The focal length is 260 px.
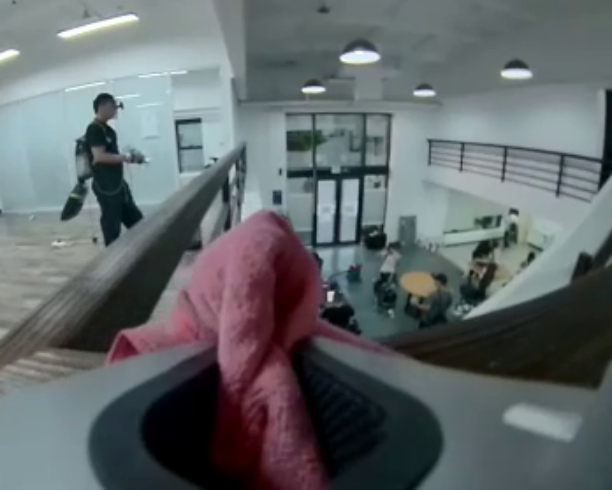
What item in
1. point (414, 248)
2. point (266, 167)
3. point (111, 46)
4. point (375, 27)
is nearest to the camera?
point (111, 46)

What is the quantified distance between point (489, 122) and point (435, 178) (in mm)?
2501

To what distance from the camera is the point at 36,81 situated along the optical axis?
2.609 meters

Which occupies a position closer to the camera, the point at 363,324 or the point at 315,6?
the point at 315,6

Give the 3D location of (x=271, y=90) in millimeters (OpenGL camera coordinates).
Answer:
(-794, 4117, -6239)

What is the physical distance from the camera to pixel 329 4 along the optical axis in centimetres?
343.2

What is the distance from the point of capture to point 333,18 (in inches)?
154.26

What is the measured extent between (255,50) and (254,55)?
314 mm

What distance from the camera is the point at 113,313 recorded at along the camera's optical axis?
173 mm

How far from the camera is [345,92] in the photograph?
6583 millimetres

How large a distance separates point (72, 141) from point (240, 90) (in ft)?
11.350

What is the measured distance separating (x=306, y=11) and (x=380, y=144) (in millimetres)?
5062

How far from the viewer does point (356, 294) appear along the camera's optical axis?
6470 mm

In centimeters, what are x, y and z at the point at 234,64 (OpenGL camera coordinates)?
(-84.4, 234.0, -282.1)

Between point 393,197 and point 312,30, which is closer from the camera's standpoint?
point 312,30

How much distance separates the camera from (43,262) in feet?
6.224

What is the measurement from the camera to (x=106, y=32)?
108.71 inches

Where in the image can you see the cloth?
[266,334]
